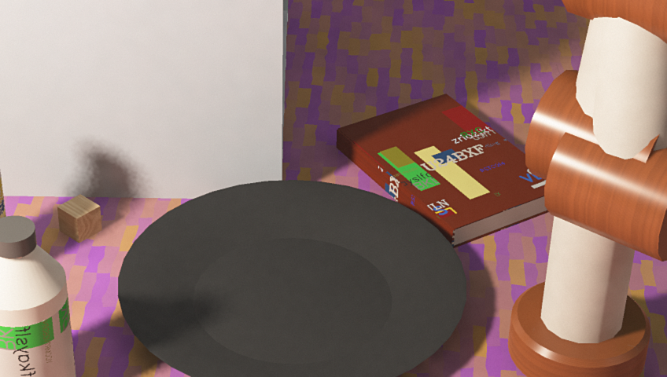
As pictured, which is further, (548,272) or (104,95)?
(104,95)

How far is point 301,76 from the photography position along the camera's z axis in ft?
4.667

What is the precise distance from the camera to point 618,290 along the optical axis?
1039 millimetres

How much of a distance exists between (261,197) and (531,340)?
0.278 m

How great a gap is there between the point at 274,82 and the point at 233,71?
3.4cm

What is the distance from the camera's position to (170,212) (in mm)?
1198

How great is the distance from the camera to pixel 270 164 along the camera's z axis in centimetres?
123.5

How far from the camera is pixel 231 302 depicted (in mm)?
1136

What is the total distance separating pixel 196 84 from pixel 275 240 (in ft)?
0.461

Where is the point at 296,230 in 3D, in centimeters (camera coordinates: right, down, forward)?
(-3.0, 3.4, 121.0)

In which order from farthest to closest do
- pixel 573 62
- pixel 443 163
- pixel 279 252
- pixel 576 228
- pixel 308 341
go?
1. pixel 573 62
2. pixel 443 163
3. pixel 279 252
4. pixel 308 341
5. pixel 576 228

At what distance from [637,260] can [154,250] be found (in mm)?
385

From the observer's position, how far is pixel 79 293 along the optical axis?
114.7 cm

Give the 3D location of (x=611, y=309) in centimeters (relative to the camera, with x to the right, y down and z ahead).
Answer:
(19.5, 8.5, 104.7)

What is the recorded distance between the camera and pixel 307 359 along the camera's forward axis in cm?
108.5

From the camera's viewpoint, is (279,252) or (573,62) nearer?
(279,252)

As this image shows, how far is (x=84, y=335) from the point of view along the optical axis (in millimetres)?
1106
